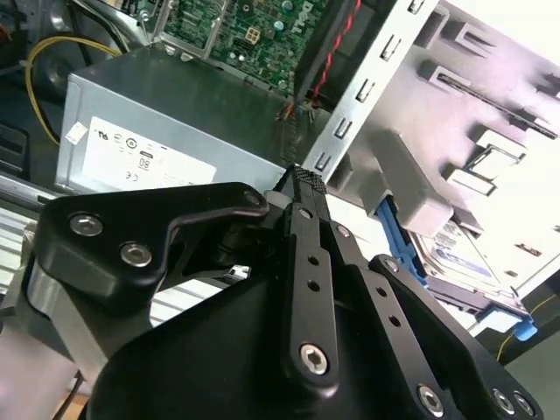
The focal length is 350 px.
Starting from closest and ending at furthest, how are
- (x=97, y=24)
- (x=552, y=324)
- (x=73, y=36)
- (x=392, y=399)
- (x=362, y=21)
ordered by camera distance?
(x=392, y=399)
(x=362, y=21)
(x=73, y=36)
(x=97, y=24)
(x=552, y=324)

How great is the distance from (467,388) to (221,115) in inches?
8.08

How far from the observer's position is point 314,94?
0.190 meters

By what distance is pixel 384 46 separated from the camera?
0.529ft

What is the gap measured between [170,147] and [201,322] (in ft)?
0.530

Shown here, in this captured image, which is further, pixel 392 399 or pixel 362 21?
pixel 362 21

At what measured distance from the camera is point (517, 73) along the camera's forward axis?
0.320 meters

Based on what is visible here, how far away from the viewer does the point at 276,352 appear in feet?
0.214

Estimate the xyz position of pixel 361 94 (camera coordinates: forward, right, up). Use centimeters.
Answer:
(17.4, 4.2, 5.7)

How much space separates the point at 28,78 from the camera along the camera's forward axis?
279 mm

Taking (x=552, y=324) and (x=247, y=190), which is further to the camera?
(x=552, y=324)

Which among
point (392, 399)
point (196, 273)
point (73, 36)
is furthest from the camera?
point (73, 36)

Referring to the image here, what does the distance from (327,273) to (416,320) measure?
33 mm

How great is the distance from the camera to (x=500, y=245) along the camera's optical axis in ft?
1.433

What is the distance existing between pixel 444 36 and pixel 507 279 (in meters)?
0.341

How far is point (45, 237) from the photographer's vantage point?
0.221ft

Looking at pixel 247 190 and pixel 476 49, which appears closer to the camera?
pixel 247 190

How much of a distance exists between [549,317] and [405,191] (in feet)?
6.286

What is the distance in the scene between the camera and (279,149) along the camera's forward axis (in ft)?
0.770

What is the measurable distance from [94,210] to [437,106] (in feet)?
1.128

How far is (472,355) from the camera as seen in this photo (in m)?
0.086

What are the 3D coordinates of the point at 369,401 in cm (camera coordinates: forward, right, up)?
(6.7, 1.8, -3.8)

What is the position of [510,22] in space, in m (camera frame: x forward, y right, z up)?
(0.304, 0.206, 0.165)
